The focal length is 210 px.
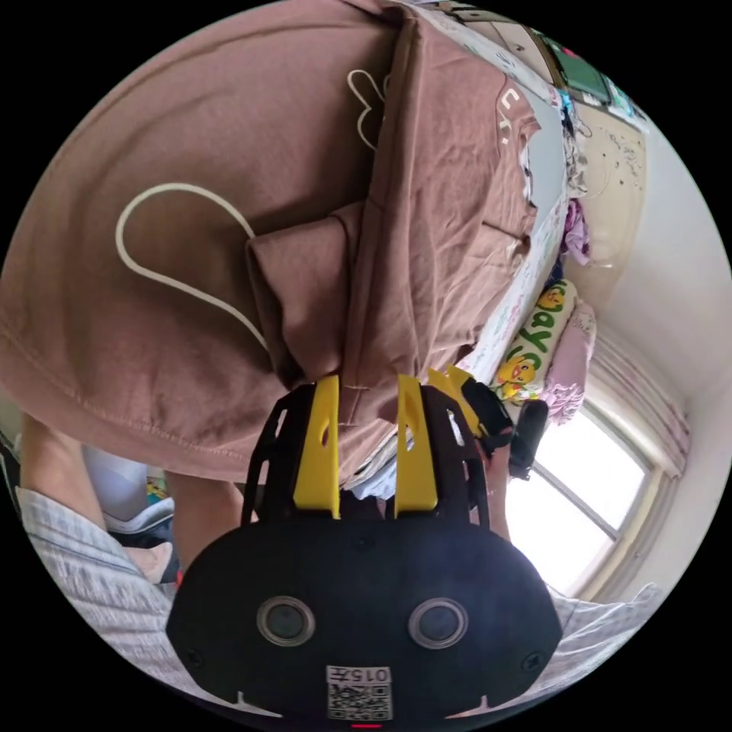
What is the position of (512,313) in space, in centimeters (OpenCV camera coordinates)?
(57.3, -23.9, 72.2)

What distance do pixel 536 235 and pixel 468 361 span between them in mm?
541

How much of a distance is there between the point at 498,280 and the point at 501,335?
1.552 ft

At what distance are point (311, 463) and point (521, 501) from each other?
2.148 metres

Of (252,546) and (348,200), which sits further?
(348,200)

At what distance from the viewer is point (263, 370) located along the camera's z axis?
0.470 feet

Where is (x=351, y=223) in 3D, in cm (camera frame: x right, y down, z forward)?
(-1.0, -9.3, 11.3)

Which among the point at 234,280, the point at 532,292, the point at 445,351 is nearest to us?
the point at 234,280

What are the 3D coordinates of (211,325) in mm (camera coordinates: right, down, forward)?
(-90, -27, 102)

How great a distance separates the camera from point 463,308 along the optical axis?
334mm

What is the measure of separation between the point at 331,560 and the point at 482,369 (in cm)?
92.9

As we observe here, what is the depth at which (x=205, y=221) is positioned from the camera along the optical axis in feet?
0.224

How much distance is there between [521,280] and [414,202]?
2.442 ft

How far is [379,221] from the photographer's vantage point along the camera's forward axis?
112 mm

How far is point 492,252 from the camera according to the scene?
29.3cm

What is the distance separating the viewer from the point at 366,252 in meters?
0.121

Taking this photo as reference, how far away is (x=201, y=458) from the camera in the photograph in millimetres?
135

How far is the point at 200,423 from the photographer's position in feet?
0.405

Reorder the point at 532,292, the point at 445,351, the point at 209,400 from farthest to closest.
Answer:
the point at 532,292 → the point at 445,351 → the point at 209,400

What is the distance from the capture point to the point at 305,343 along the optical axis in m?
0.135

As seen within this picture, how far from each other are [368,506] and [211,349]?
108.5 cm

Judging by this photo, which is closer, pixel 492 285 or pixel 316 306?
pixel 316 306

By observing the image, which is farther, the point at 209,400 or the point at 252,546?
the point at 209,400
